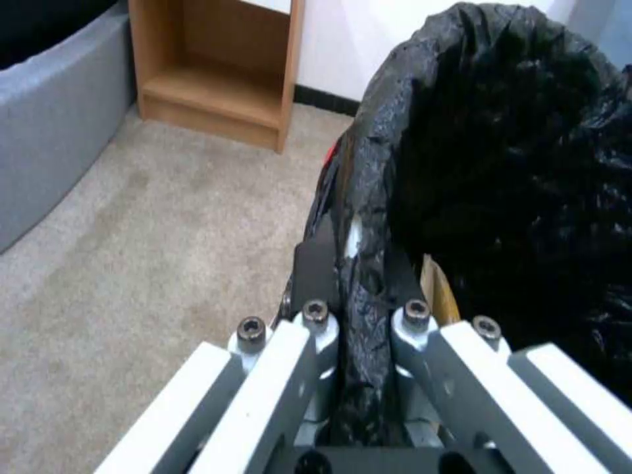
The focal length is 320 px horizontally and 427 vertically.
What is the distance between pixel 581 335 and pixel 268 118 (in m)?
0.779

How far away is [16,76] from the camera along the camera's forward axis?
1.729 ft

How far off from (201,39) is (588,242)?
3.708 ft

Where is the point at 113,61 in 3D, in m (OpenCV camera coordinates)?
(-0.480, -0.311, 0.762)

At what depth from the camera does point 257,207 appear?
743 millimetres

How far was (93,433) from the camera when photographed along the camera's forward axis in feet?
1.297

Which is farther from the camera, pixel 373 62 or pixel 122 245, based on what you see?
pixel 373 62

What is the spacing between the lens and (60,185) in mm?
613

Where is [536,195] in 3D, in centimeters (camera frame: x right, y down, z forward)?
(15.1, -2.0, 21.8)

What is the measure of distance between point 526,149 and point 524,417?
0.183 meters

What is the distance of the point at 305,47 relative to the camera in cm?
108.3

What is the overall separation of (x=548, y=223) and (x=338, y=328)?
0.686 feet

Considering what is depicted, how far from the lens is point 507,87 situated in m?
0.171

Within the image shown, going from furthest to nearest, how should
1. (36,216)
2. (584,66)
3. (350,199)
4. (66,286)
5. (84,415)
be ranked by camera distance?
(36,216) > (66,286) > (84,415) > (584,66) > (350,199)

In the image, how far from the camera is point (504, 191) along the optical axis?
22.3 centimetres

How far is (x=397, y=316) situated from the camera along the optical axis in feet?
0.294

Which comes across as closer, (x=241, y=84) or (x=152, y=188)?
(x=152, y=188)

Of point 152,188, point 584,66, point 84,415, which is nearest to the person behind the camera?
point 584,66

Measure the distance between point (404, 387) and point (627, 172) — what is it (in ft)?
0.629

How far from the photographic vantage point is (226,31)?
105.0 cm

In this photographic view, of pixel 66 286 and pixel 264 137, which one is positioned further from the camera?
pixel 264 137

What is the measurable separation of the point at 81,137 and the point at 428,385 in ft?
2.618

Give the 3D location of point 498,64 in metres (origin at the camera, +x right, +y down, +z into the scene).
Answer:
(0.092, -0.064, 0.160)
